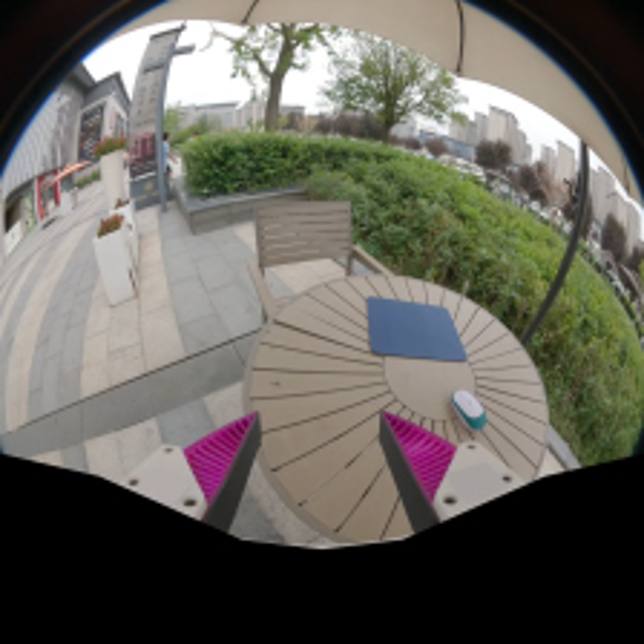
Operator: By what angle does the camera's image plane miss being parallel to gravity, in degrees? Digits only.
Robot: 42
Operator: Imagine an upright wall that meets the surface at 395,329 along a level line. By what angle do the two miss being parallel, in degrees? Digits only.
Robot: 90
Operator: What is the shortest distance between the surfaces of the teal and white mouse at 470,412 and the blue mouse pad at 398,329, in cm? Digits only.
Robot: 10.4
